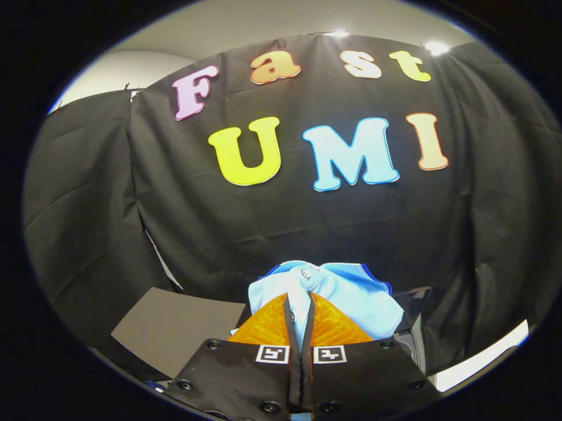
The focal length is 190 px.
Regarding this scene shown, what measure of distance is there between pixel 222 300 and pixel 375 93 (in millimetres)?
1399

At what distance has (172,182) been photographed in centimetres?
77.2

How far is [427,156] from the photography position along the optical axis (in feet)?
1.849

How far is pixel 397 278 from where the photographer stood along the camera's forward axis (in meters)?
0.759

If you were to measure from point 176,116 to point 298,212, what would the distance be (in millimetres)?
795

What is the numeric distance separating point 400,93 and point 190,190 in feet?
3.405

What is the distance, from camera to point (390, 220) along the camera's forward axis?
685 millimetres

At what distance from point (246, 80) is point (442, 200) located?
42.17 inches

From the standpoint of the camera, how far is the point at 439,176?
572mm

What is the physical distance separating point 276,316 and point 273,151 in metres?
0.715

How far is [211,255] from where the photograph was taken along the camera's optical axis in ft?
2.905

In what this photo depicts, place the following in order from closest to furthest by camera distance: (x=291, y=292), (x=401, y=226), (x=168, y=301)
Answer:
(x=291, y=292)
(x=168, y=301)
(x=401, y=226)

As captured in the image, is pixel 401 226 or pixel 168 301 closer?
pixel 168 301

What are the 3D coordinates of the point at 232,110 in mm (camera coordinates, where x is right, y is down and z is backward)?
(-227, -496, -689)

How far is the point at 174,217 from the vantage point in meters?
0.812

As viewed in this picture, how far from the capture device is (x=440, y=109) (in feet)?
1.522

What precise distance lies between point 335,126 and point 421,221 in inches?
23.14

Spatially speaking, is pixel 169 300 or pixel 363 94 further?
pixel 363 94

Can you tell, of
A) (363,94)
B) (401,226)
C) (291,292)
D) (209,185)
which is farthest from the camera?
(209,185)

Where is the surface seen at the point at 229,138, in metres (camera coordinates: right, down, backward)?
(-0.228, -0.350, -0.728)

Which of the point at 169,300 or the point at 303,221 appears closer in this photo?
the point at 169,300

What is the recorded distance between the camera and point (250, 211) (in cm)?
81.7

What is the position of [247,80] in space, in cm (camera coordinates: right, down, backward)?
(-17.3, -66.1, -63.4)
